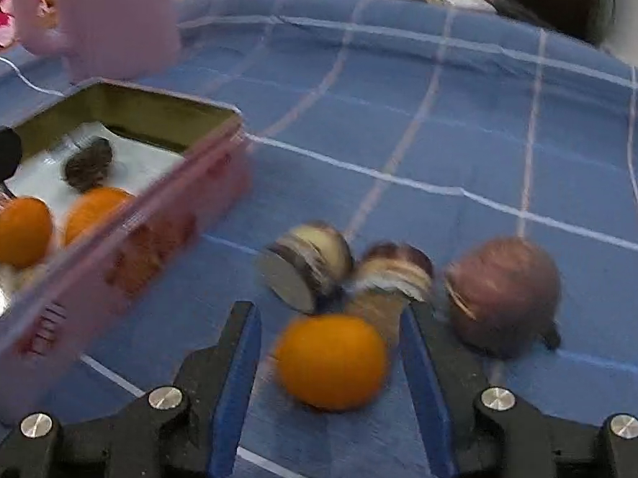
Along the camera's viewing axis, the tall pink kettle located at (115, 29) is 38 centimetres out.
